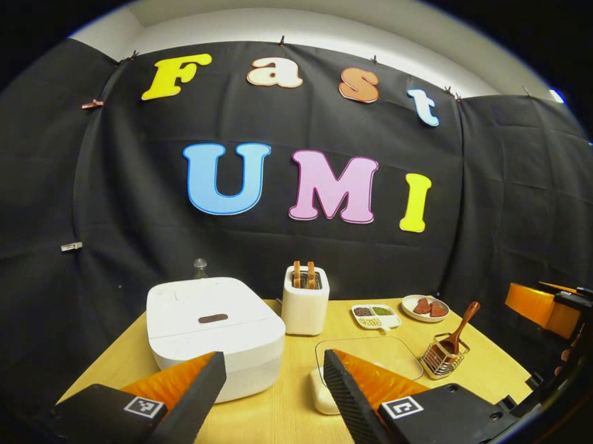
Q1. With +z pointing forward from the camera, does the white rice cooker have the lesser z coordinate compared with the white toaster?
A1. yes

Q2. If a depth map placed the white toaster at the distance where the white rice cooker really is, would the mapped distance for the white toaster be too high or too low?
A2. too low

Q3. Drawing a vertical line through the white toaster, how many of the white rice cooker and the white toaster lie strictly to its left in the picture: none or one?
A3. one

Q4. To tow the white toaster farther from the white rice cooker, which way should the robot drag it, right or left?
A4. right

